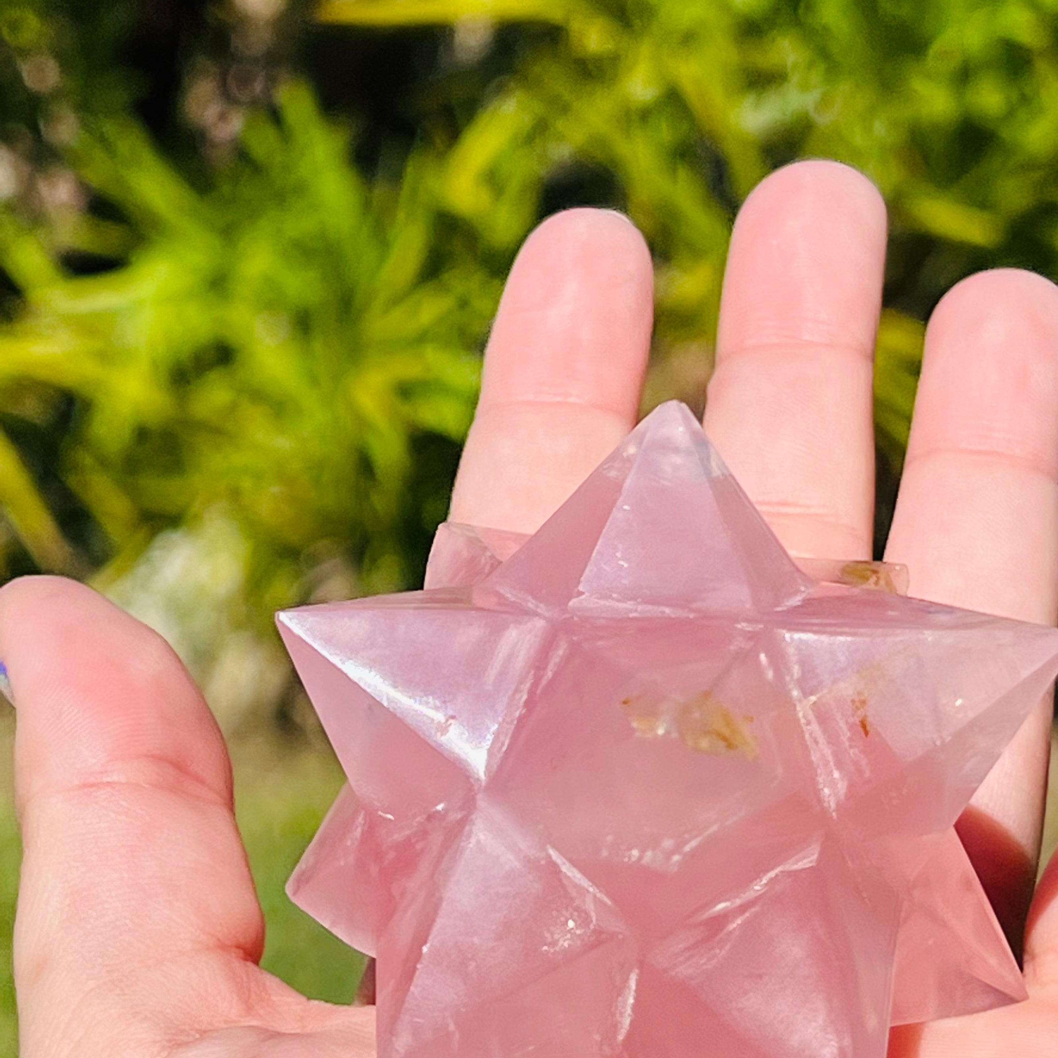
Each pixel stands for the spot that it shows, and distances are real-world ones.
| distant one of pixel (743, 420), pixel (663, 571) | Pixel (743, 420) |
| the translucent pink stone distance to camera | 0.184 meters |
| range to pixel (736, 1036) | 0.183 meters |
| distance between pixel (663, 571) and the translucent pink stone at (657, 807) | 0.022 meters |
